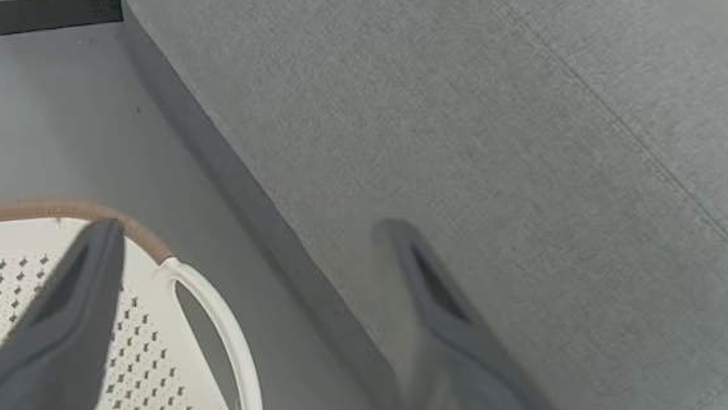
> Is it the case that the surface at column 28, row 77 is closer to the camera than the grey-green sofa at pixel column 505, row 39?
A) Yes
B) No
B
